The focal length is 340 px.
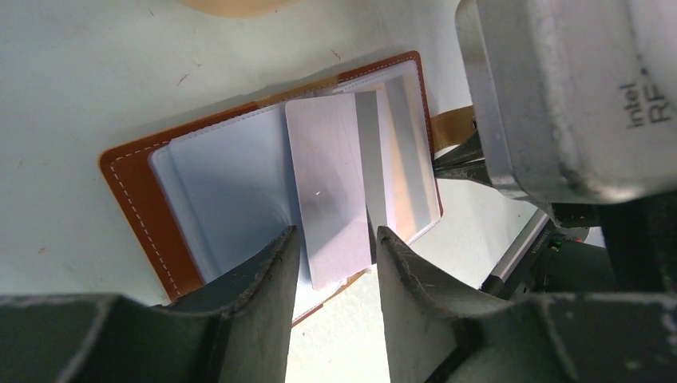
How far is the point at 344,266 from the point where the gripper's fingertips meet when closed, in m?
0.02

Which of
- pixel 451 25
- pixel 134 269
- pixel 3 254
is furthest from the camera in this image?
pixel 451 25

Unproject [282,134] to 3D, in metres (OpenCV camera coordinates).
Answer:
(-0.024, -0.024, 0.139)

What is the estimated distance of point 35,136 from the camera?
100 mm

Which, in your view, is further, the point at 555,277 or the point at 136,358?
the point at 555,277

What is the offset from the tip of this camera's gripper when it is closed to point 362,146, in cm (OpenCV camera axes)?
(1.2, -3.9, 1.2)

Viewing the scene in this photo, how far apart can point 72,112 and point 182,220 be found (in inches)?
1.84

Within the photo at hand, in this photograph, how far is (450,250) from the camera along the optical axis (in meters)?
0.24

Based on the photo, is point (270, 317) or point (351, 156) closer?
point (270, 317)

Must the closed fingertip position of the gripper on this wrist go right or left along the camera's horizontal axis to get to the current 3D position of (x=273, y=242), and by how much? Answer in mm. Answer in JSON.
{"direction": "left", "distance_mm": 22}

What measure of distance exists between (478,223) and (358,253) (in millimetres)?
133

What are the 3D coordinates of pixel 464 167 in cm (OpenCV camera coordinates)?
(6.3, -1.2, 17.4)

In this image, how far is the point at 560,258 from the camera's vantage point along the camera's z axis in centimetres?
31.0

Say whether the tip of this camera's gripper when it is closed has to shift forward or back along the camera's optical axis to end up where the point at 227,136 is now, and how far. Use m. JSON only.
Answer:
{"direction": "back", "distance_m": 0.021}

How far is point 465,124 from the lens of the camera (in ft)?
0.65

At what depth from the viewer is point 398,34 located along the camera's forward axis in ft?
0.60

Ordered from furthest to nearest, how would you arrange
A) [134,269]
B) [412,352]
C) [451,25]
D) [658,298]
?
[451,25] → [134,269] → [412,352] → [658,298]

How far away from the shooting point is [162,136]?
119 mm

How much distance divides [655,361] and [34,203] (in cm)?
14.0

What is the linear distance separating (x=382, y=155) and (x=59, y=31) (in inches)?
5.04

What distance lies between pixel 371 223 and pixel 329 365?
0.275 feet

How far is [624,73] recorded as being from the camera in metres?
0.04

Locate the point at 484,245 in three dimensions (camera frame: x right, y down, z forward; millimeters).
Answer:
(114, 42, 271)

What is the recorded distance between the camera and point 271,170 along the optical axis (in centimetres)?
13.9

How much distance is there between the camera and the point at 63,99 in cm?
10.3

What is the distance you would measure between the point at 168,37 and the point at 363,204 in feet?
0.34

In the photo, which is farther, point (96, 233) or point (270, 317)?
point (96, 233)
